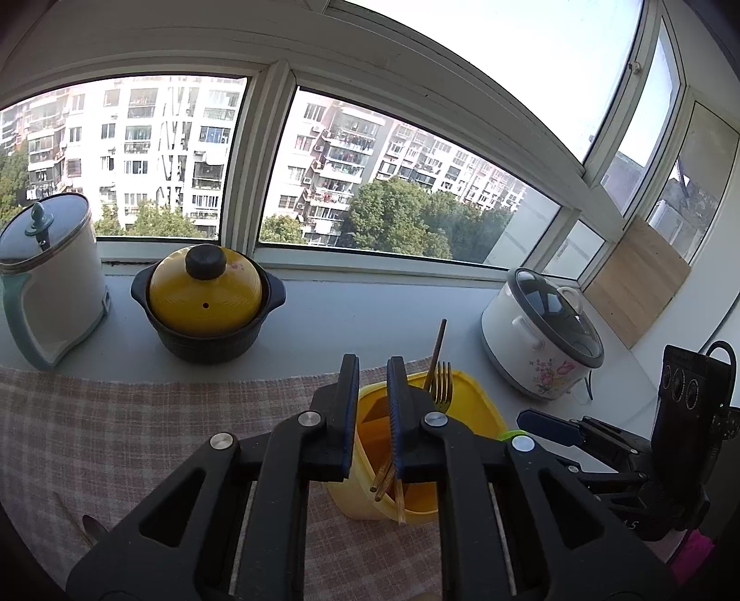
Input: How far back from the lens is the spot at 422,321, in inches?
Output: That's 21.3 in.
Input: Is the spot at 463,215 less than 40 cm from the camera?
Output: no
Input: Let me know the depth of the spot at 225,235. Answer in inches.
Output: That's 16.3 in.
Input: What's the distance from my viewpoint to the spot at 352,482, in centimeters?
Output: Roughly 18.5 cm.
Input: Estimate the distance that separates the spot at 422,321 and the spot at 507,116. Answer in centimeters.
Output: About 42.4 cm.
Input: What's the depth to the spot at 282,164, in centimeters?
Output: Around 40.5 cm.
